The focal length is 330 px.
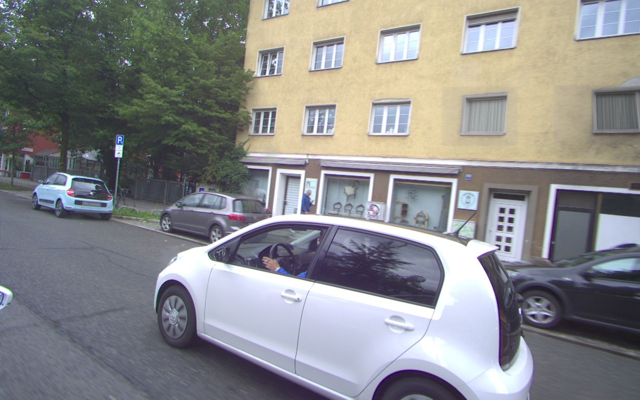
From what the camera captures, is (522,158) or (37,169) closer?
(522,158)

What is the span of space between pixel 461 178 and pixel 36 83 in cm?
2007

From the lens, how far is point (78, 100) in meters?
17.1

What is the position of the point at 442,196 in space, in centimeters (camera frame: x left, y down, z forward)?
(-488, -49, 1324)

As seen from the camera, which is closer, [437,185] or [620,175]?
[620,175]

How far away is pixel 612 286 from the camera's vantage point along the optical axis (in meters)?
5.30

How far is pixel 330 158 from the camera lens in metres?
15.4

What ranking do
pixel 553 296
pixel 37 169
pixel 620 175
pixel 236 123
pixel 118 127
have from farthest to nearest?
pixel 37 169 > pixel 118 127 > pixel 236 123 > pixel 620 175 > pixel 553 296

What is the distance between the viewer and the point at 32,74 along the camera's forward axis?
16.8m

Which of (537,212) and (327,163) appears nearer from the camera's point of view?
(537,212)

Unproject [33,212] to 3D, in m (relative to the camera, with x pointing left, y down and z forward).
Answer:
(10.83, 0.12, 12.36)

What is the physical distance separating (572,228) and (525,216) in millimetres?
1395

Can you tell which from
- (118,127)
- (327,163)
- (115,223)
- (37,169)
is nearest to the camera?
(115,223)

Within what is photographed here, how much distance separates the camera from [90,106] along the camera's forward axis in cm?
1920

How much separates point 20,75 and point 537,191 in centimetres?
2212

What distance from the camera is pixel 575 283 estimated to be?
553 centimetres

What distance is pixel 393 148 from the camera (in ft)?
45.8

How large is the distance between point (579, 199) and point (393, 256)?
11710mm

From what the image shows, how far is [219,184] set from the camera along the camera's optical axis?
718 inches

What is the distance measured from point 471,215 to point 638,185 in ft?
15.5

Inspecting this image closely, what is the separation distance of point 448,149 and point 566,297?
8.18 meters

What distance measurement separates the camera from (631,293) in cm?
513

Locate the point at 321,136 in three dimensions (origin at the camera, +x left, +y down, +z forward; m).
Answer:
(0.02, -3.35, 15.80)
